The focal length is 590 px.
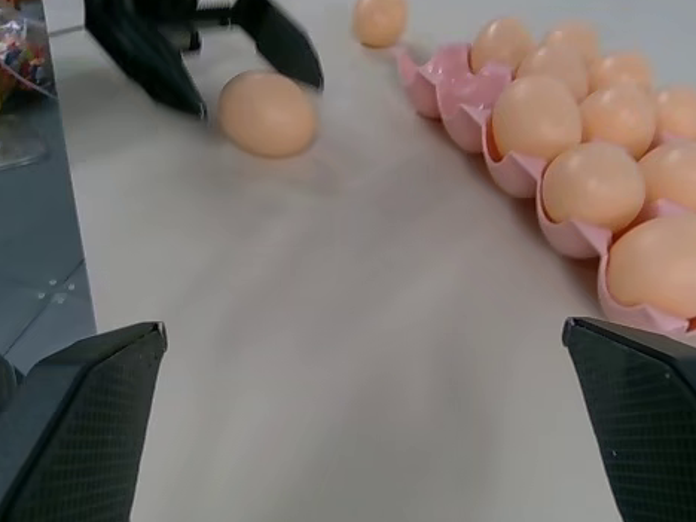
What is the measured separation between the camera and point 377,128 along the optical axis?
0.34m

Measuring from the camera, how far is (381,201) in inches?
11.52

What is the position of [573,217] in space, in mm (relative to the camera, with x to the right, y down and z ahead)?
(92, -18, 243)

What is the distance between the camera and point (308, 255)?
0.842 ft

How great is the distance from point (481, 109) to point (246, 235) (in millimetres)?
133

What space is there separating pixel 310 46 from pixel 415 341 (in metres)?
0.20

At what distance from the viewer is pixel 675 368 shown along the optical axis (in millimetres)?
73

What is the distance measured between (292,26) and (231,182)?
0.356 feet

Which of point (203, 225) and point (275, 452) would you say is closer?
point (275, 452)

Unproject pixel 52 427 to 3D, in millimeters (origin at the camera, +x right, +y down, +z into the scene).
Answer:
(-32, 18, 62)

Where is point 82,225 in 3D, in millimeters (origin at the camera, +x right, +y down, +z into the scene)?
(-116, -15, 255)

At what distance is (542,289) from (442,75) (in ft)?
0.47

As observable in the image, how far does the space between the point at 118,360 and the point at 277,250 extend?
178 mm

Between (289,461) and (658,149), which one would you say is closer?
(289,461)

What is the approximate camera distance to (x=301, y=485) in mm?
177

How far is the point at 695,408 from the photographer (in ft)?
0.22

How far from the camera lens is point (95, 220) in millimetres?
258

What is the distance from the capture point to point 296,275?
24.6cm

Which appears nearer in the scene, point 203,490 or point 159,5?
point 203,490

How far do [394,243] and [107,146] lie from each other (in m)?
0.15

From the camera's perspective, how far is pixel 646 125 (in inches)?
11.10
